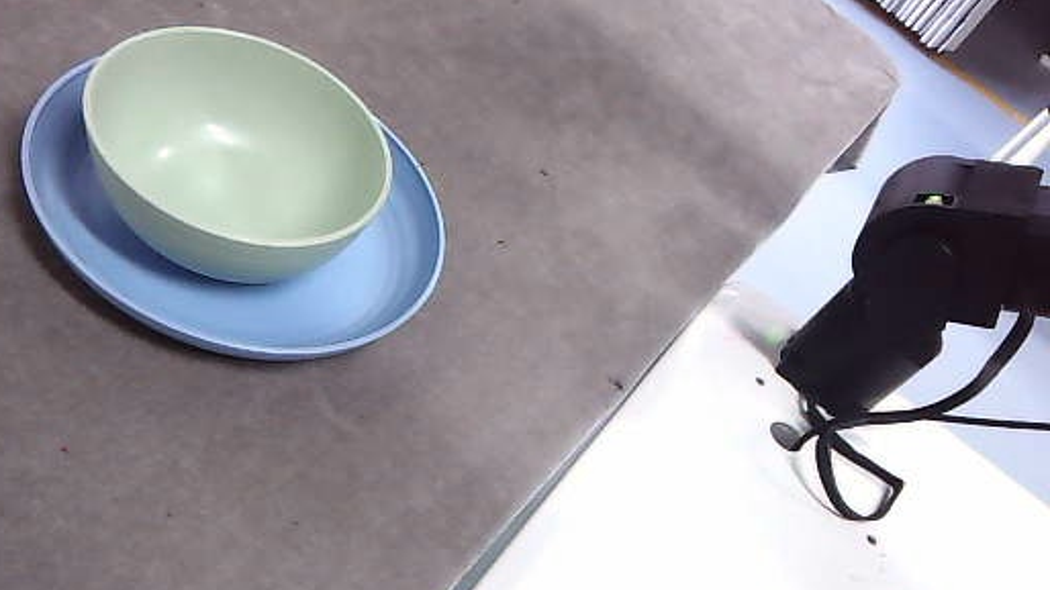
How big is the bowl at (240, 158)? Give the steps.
Real span ≈ 13.3 cm
Edge pixels: (123, 41), (335, 253)
Span in the image = √((335 - 123)² + (253 - 41)²) = 300 px
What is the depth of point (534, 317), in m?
0.51
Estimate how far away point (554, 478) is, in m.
0.45
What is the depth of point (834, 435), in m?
0.54
